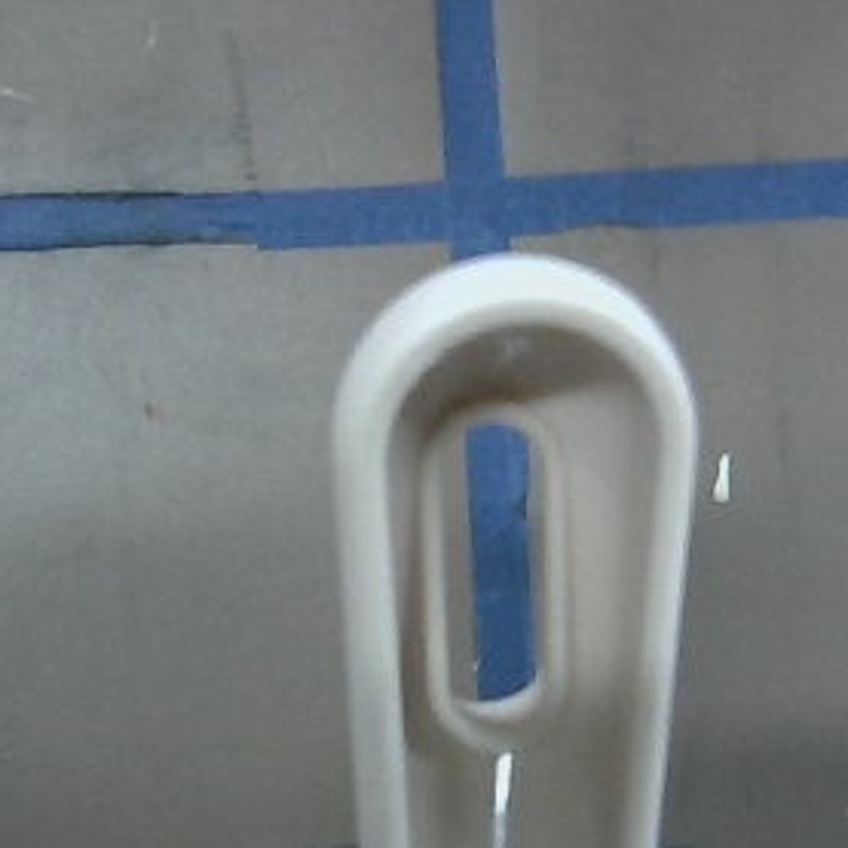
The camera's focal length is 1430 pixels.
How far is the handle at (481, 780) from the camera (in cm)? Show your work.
Physical size ≈ 3.1 cm
Edges: (356, 780), (659, 780)
Size in pixels = 659 - 356 = 303 px
Depth = focal length * physical size / size in pixels = 1430 * 3.1 / 303 = 14.6 cm
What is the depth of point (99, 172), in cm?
24.1
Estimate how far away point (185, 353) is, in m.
0.242
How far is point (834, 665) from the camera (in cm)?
24.7
